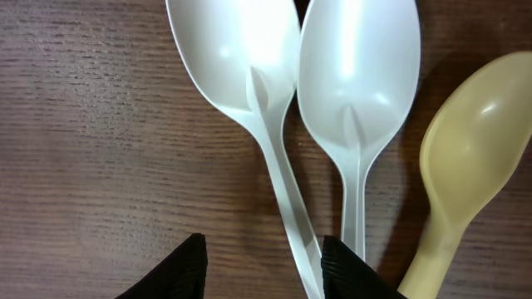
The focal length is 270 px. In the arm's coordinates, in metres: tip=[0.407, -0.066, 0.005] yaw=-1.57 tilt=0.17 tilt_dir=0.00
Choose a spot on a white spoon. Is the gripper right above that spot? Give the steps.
White spoon: pixel (361, 40)
Where the gripper would land: (263, 223)
Gap right in the picture: about 0.029 m
Gap up in the picture: about 0.069 m
Picture right, in the arm's axes = (cos(yaw), sin(yaw)) = (cos(-1.57), sin(-1.57)) = (0.001, -1.000)
Picture up, in the arm's axes = (-sin(yaw), cos(yaw)) = (1.000, 0.001)
Move = gap right * picture right + gap up * picture up = 0.029 * (0.001, -1.000) + 0.069 * (1.000, 0.001) = (0.069, -0.029) m
Goal = tip + move = (0.407, -0.066) + (0.069, -0.029) = (0.476, -0.095) m
Distance to move = sqrt(0.069^2 + (-0.029)^2) = 0.075 m
Lined up (within 0.02 m)? 0.075 >= 0.02, so no
